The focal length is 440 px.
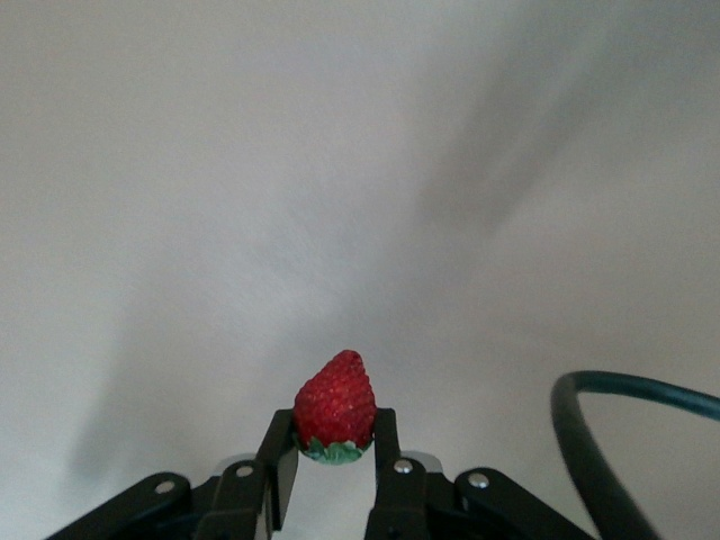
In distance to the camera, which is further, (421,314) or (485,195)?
(421,314)

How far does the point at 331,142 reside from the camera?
0.239 m

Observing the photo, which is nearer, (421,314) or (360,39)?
(360,39)

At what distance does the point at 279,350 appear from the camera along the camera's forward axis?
0.311 metres

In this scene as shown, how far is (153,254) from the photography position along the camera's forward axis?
0.939 ft

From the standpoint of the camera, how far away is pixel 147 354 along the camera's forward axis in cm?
32.8

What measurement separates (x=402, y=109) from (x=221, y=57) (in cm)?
9.9

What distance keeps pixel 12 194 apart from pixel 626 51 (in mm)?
361

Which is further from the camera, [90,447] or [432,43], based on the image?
[90,447]

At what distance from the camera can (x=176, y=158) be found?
0.254 meters

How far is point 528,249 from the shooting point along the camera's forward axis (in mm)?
250

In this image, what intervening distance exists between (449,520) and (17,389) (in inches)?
15.98

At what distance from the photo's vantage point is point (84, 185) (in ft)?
0.883

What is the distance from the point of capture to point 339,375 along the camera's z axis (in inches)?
5.90

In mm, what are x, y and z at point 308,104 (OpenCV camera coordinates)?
(-29, -89, 231)

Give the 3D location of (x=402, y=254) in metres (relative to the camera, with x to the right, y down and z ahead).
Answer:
(0.024, -0.010, 0.264)

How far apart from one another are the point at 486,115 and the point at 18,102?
0.266m
